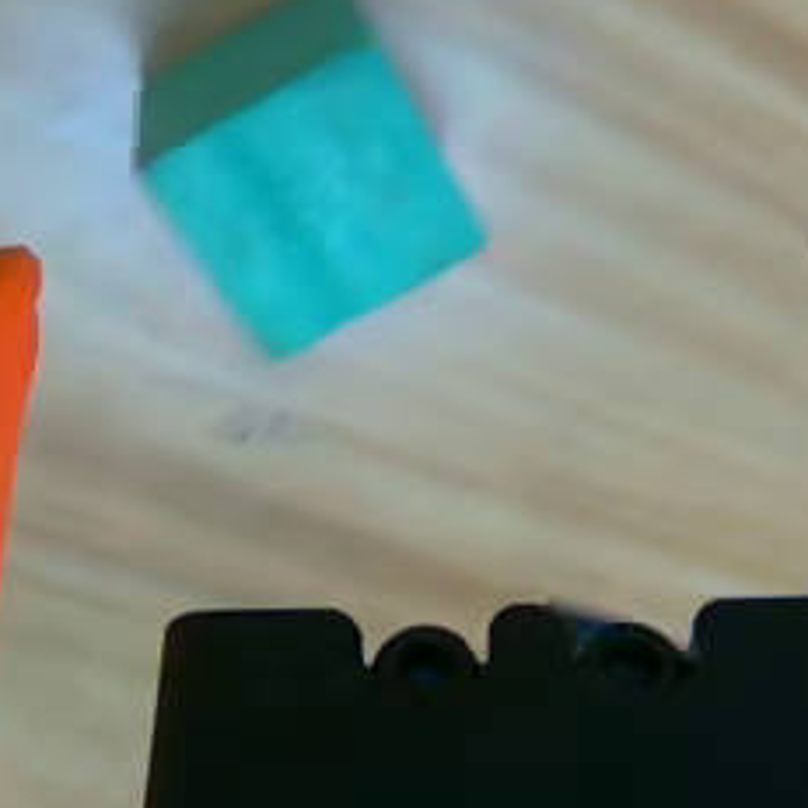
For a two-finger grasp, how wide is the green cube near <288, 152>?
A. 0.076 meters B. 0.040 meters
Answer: B
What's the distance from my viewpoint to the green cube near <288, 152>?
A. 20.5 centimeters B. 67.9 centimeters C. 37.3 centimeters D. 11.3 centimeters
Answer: A
